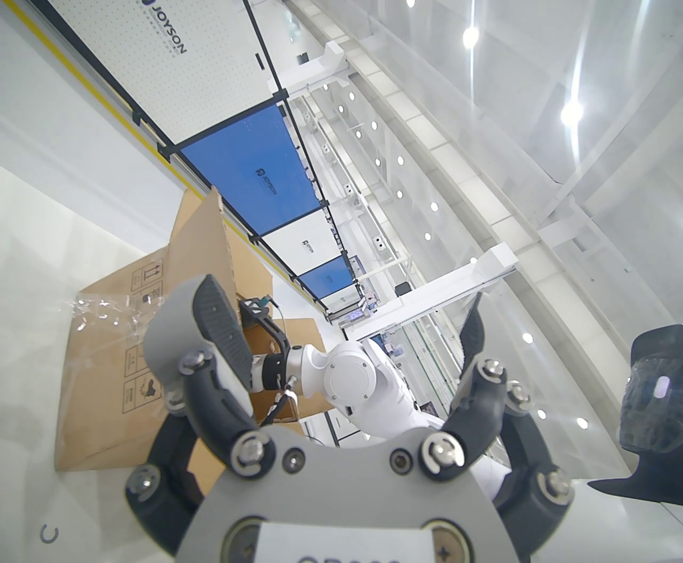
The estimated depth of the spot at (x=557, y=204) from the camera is 11.8 ft.
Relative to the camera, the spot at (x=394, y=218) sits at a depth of 23.2 ft.
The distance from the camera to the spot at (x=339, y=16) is 20.3 ft.
